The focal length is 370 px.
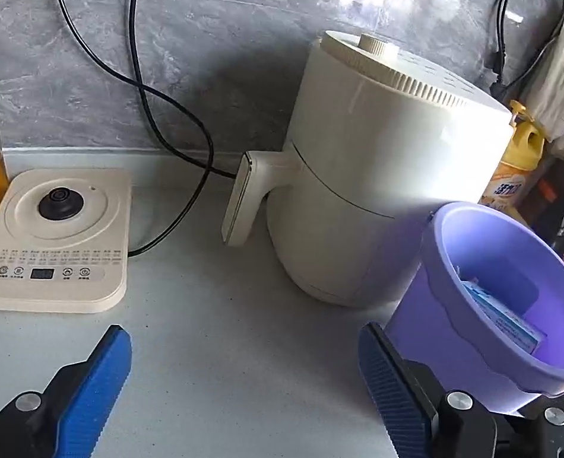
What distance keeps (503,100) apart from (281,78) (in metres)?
0.40

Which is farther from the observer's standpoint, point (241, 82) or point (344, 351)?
point (241, 82)

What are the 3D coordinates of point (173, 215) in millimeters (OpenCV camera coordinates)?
(-138, -17, 453)

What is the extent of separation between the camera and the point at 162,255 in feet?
1.30

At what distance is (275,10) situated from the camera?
0.39 meters

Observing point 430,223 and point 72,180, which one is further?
point 72,180

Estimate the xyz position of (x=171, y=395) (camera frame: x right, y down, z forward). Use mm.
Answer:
(-91, 142, 277)

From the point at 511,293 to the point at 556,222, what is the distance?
1.369 feet

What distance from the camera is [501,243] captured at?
335 mm

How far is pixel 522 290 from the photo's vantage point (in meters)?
0.33

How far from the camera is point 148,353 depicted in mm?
302

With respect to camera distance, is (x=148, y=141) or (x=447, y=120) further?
(x=148, y=141)

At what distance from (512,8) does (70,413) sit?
0.70m

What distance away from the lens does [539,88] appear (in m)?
0.49

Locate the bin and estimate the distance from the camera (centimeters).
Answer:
(439, 329), 24.2 centimeters

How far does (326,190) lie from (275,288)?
133mm

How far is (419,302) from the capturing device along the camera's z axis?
0.27 m

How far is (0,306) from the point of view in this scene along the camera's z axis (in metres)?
0.26
